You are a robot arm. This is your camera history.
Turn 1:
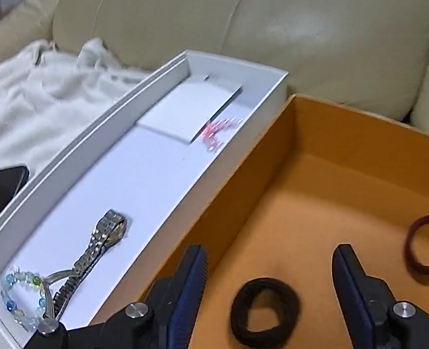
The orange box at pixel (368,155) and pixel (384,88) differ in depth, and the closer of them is the orange box at pixel (368,155).
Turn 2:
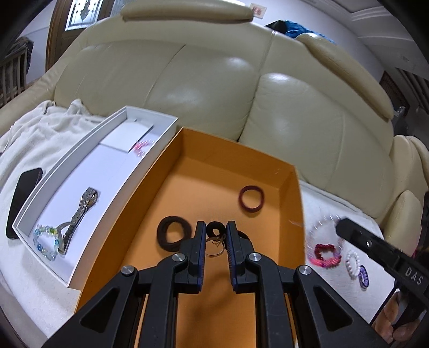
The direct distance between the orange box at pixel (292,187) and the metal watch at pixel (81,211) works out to 12.3 inches.
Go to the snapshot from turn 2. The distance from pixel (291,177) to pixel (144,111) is 12.6 inches.
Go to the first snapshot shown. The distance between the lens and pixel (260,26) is 13.0 inches.
